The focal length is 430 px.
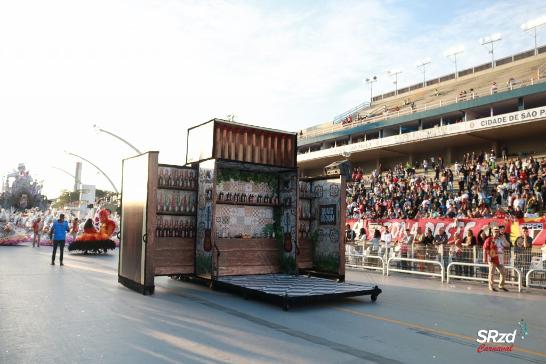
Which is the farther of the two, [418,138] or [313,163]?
[313,163]

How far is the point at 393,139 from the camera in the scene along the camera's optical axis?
4003 centimetres

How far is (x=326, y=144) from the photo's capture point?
5134 cm

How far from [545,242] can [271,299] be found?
12126mm

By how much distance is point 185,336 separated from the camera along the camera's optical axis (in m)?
6.33

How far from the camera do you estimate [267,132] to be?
41.7 ft

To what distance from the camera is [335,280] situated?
12.7 metres

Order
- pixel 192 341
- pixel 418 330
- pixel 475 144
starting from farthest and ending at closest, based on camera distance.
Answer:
pixel 475 144 → pixel 418 330 → pixel 192 341

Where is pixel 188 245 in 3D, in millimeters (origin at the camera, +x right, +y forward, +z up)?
(-2289, 11734, -1733)

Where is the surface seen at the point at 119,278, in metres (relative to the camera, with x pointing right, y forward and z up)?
(-4.11, 11.61, -2.60)

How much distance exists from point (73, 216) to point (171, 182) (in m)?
34.7

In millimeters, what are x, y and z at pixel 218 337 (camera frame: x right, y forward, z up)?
(-794, 6293, -2253)

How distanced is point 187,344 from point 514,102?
3608 cm

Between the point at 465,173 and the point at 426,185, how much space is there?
252cm

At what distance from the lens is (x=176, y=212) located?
1162cm

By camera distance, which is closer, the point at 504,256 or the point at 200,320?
the point at 200,320

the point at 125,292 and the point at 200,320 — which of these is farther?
the point at 125,292

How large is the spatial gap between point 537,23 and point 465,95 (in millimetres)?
24205

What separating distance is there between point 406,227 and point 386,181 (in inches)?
493

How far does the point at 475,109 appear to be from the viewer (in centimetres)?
3691

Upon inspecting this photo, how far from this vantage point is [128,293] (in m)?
10.2

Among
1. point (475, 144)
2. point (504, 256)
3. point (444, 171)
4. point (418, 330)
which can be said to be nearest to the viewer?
point (418, 330)

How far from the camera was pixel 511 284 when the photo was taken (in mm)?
13586
